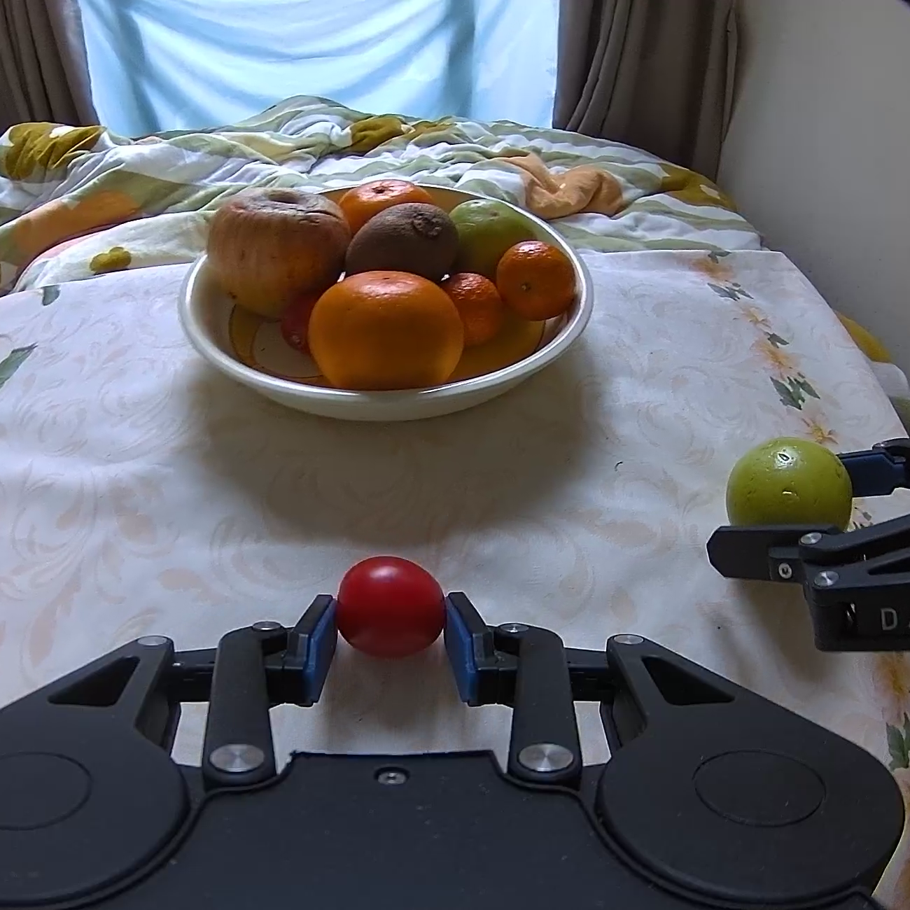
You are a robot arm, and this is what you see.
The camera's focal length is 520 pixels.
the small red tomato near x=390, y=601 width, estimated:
0.029 m
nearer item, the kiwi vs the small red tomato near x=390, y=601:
the small red tomato
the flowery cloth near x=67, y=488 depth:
0.198 m
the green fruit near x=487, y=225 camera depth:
0.222 m
